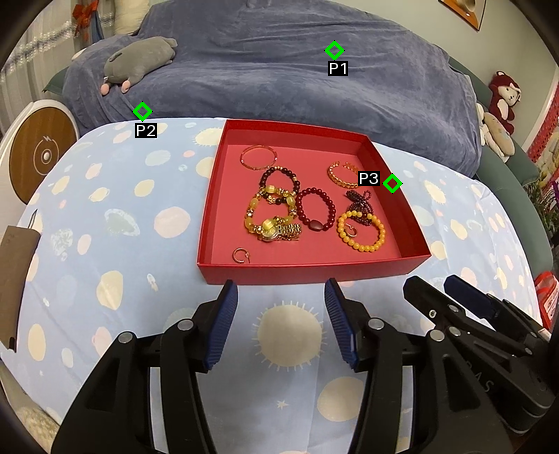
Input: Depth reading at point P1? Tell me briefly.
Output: The depth of point P1 is 32.1 inches.
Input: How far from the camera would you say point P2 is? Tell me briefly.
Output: The camera sees point P2 at a depth of 26.0 inches.
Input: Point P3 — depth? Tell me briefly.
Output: The camera is separated from point P3 by 10.6 inches.
